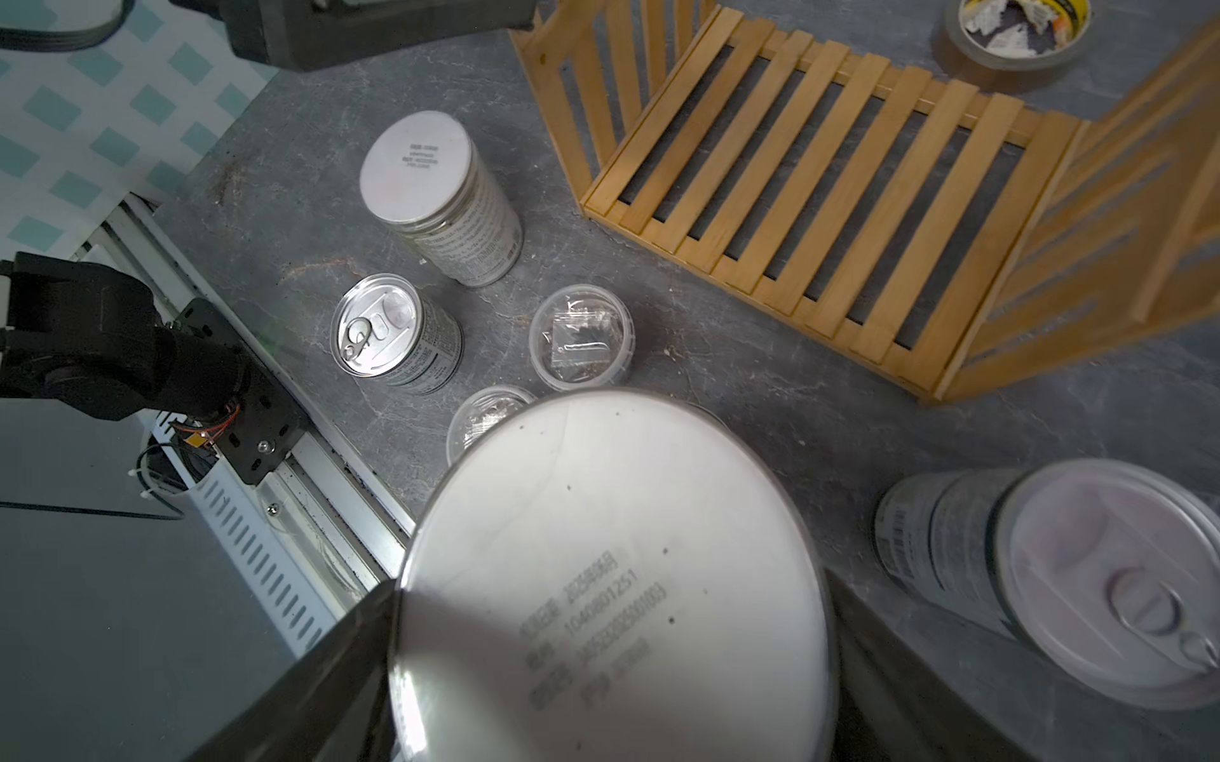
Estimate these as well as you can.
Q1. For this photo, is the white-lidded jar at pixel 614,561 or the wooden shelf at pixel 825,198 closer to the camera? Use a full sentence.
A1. Out of the white-lidded jar at pixel 614,561 and the wooden shelf at pixel 825,198, closest to the camera is the white-lidded jar.

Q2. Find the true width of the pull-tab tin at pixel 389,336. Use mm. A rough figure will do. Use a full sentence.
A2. The real width of the pull-tab tin at pixel 389,336 is roughly 67mm.

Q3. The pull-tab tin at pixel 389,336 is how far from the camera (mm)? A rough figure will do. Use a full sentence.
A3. The pull-tab tin at pixel 389,336 lies at roughly 310mm from the camera.

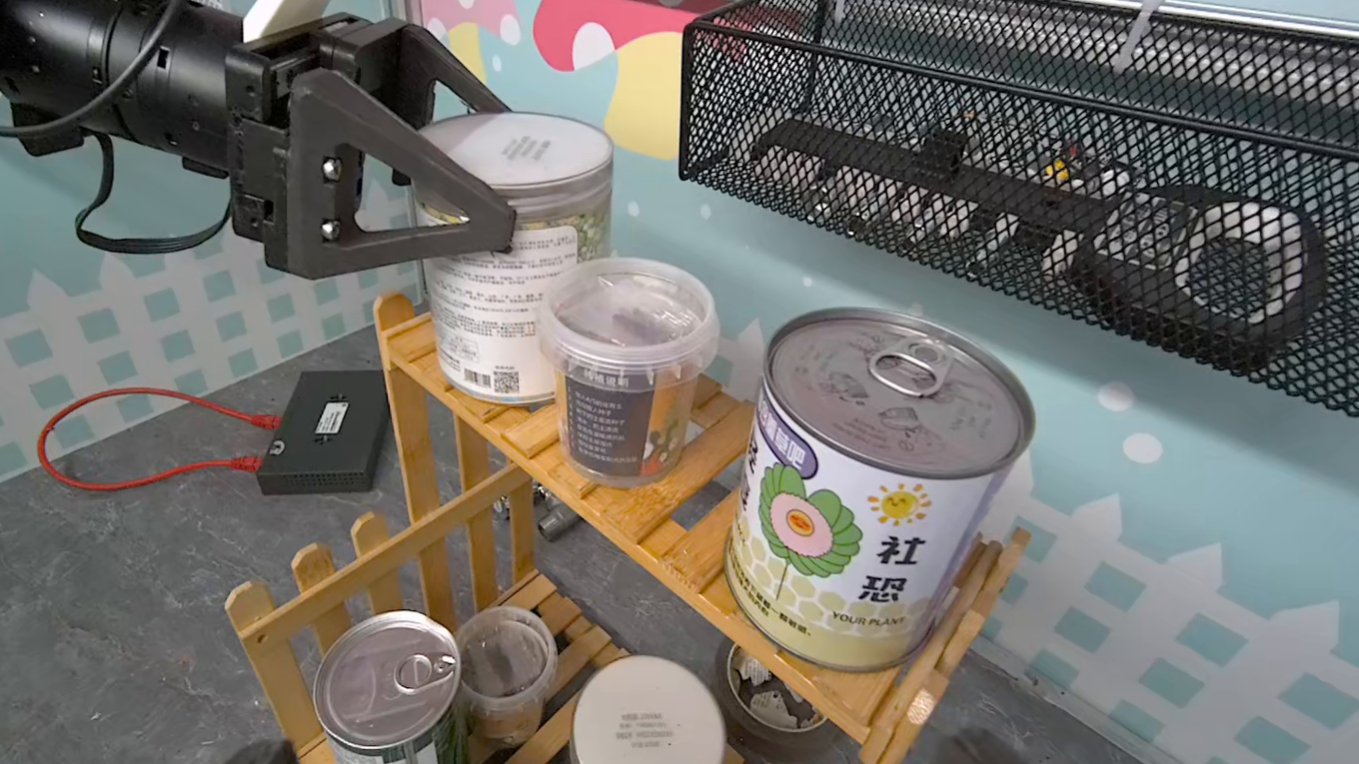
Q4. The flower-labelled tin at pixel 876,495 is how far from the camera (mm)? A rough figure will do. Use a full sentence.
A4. The flower-labelled tin at pixel 876,495 lies at roughly 177mm from the camera.

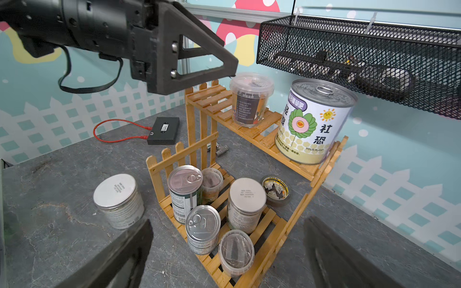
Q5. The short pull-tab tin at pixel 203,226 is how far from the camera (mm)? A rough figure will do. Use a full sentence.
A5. The short pull-tab tin at pixel 203,226 lies at roughly 346mm from the camera.

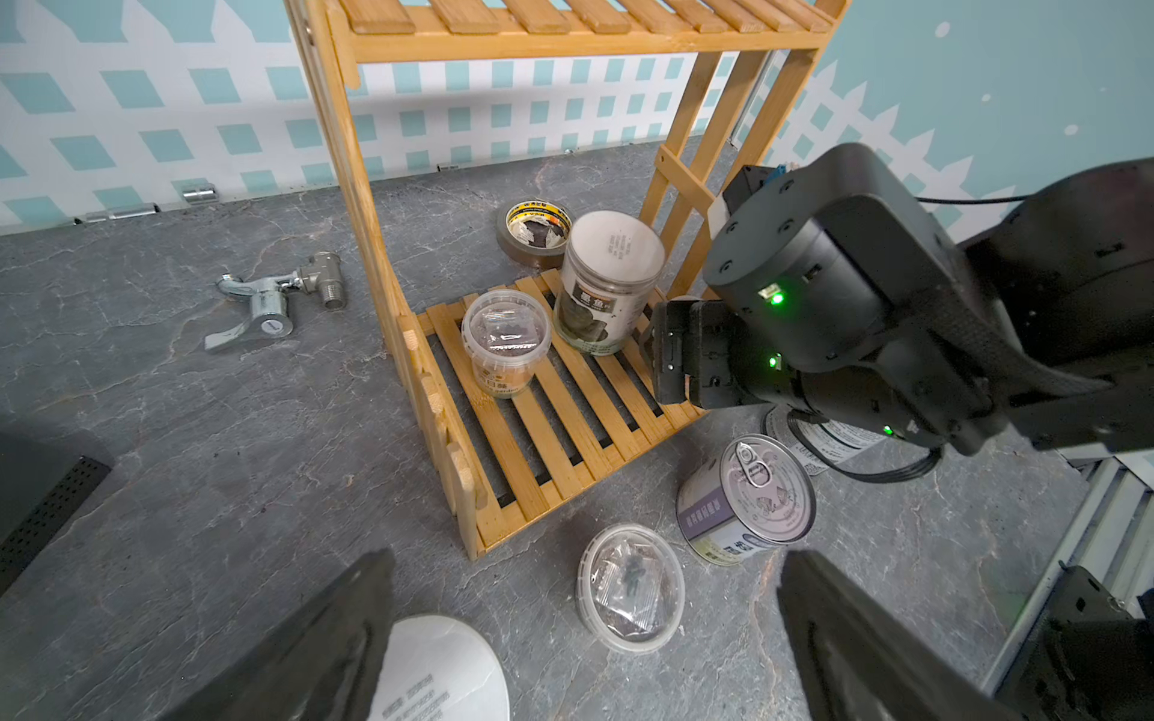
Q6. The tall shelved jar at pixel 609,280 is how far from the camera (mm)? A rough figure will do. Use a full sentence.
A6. The tall shelved jar at pixel 609,280 lies at roughly 316mm from the camera.

